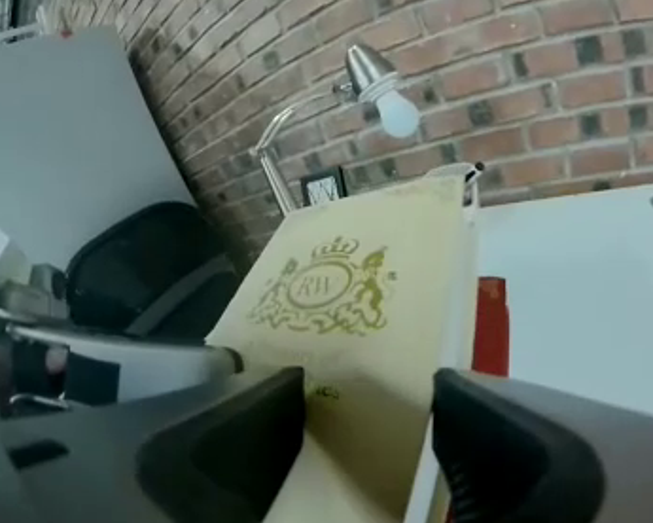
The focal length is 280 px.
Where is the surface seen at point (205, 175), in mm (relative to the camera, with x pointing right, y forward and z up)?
(-363, 801, 247)

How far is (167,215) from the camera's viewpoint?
0.648 metres

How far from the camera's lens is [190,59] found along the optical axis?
582 millimetres

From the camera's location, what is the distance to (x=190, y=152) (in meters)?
0.776

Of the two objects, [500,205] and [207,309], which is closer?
[500,205]

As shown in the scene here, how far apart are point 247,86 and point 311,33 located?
0.650ft

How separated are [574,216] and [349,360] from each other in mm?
424

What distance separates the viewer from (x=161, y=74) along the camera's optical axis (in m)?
0.654

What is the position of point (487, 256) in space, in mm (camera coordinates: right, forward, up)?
(222, 358, 3)

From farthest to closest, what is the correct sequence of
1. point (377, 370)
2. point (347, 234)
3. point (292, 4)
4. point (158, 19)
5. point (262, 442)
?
1. point (158, 19)
2. point (292, 4)
3. point (347, 234)
4. point (377, 370)
5. point (262, 442)

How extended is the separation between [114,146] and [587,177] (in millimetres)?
994

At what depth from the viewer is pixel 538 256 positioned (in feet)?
1.015

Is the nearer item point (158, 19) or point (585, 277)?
point (585, 277)

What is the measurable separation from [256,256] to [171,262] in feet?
0.978

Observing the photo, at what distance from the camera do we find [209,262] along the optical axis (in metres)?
0.740

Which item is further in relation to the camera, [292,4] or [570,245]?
[292,4]

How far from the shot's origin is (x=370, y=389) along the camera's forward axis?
104mm

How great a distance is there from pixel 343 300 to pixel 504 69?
1.455ft

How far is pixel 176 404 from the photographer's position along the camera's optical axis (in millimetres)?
64

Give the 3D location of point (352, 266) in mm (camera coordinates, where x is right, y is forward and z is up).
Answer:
(13, 136, -2)

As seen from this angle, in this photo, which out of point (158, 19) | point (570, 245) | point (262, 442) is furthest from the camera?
point (158, 19)

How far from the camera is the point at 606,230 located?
274 millimetres

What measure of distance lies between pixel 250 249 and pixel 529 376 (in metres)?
0.817
